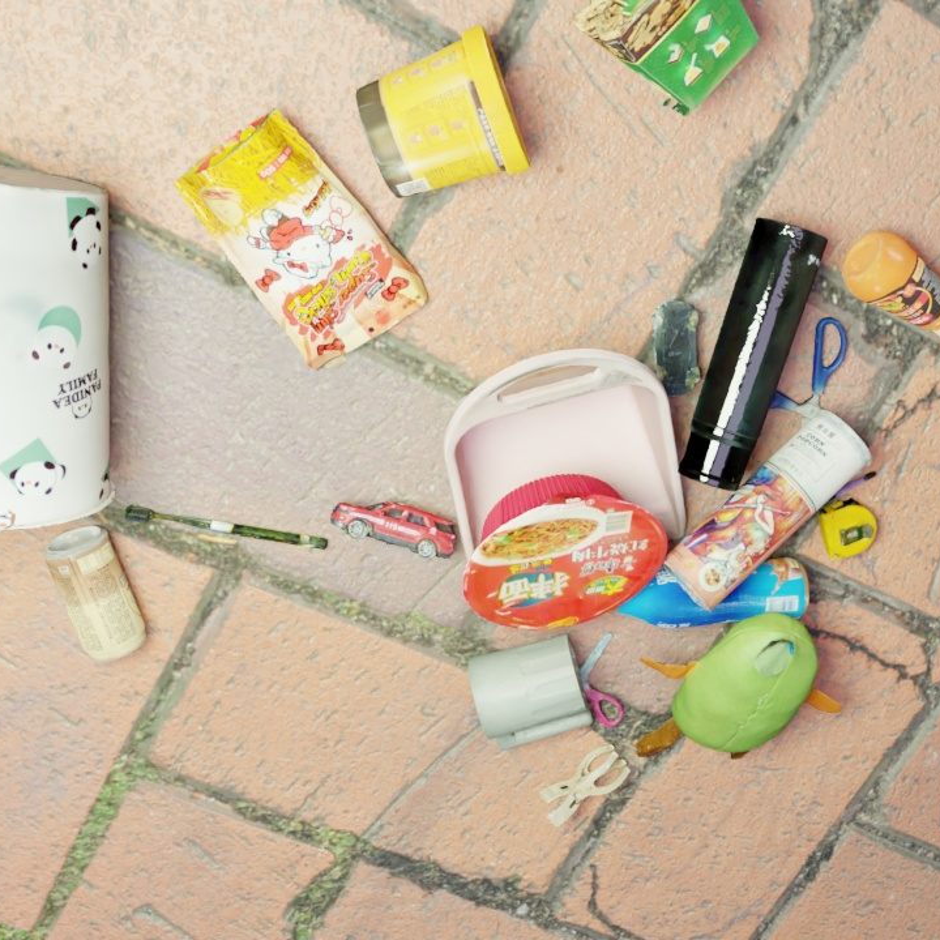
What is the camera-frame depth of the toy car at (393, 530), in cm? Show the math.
Opposite edges: (332, 509), (456, 542)
True size across the line of sight ≈ 12.1 cm
Apparent size = √((456 - 332)² + (542 - 509)²) = 128 px
Focal length ≈ 1200 px
Depth = focal length · true size / apparent size = 1200 · 12.1 / 128 = 113.4 cm
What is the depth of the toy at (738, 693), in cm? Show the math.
Opposite edges: (636, 741), (818, 670)
True size across the line of sight ≈ 20.0 cm
Apparent size = √((818 - 636)² + (741 - 670)²) = 195 px
Depth = focal length · true size / apparent size = 1200 · 20.0 / 195 = 123.1 cm
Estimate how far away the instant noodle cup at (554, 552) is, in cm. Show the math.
Opposite edges: (472, 551), (668, 551)
True size across the line of sight ≈ 18.1 cm
Apparent size = 668 - 472 = 196 px
Depth = focal length · true size / apparent size = 1200 · 18.1 / 196 = 110.8 cm
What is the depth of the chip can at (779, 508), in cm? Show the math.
Opposite edges: (678, 583), (850, 426)
True size across the line of sight ≈ 22.2 cm
Apparent size = √((850 - 678)² + (583 - 426)²) = 233 px
Depth = focal length · true size / apparent size = 1200 · 22.2 / 233 = 114.3 cm
